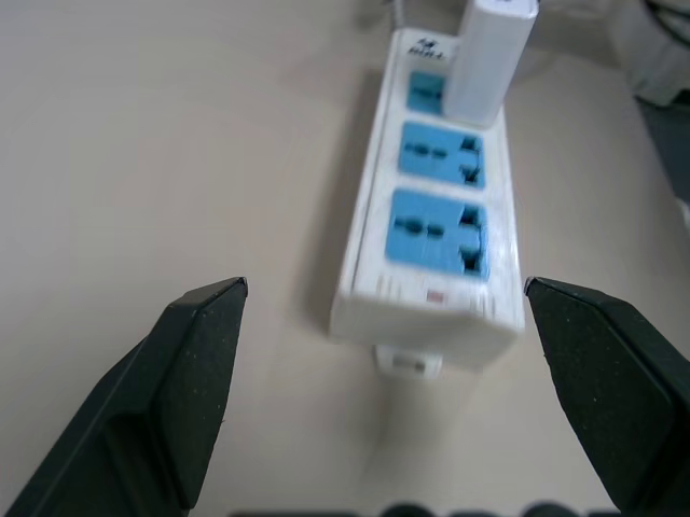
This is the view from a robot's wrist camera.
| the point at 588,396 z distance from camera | 0.078 m |
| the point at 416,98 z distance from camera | 0.194 m |
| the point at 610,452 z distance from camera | 0.072 m |
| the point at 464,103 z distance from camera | 0.180 m |
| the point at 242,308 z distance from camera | 0.098 m |
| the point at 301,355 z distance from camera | 0.158 m |
